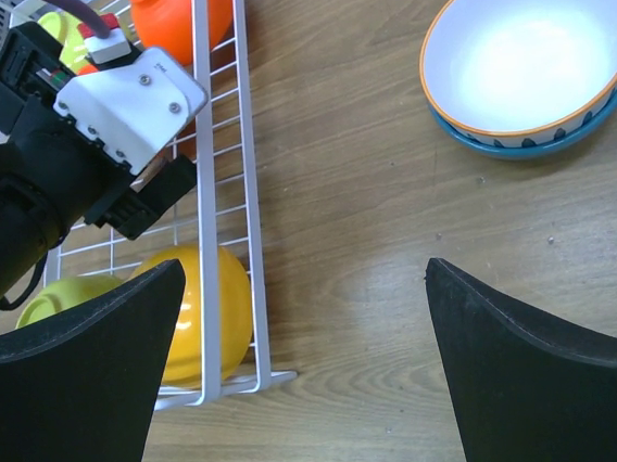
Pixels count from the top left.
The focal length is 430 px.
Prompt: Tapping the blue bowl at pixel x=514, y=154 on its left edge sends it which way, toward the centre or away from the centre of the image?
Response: away from the centre

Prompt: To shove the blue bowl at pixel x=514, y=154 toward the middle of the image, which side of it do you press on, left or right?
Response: right

